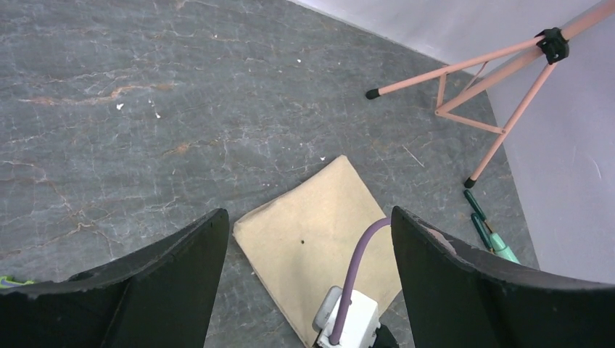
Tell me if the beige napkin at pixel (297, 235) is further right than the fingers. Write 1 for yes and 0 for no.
0
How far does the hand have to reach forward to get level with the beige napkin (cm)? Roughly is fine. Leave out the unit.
15
